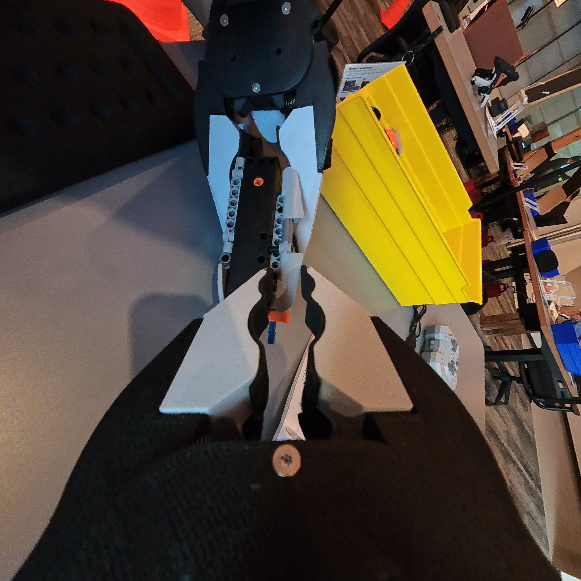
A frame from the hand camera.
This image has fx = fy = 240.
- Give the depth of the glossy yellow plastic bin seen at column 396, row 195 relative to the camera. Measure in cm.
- Close to 26.6 cm.
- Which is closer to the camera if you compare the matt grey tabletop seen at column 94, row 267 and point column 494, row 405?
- That's the matt grey tabletop seen at column 94, row 267.
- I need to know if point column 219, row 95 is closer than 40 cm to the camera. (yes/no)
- yes
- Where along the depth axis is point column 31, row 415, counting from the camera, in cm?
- Close to 11.9 cm.
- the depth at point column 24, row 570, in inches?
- It's about 1.6 in away.
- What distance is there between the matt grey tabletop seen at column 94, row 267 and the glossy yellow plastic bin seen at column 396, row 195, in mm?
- Roughly 278 mm.
